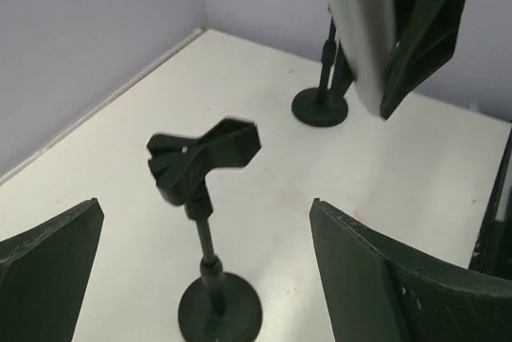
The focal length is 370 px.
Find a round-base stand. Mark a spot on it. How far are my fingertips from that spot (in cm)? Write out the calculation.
Where the fingertips would meet: pixel (205, 211), depth: about 14.9 cm
Round-base stand: pixel (220, 335), depth: about 45.4 cm
Ahead = object depth - fingertip depth = 45.4 - 14.9 = 30.5 cm
Right of the fingertips: about 0.5 cm
Down from the fingertips: about 19.2 cm
Distance = sqrt(ahead^2 + right^2 + down^2) = sqrt(30.5^2 + 0.5^2 + 19.2^2) = 36.0 cm
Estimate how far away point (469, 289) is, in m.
0.063
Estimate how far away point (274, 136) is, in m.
0.697
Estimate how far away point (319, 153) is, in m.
0.663
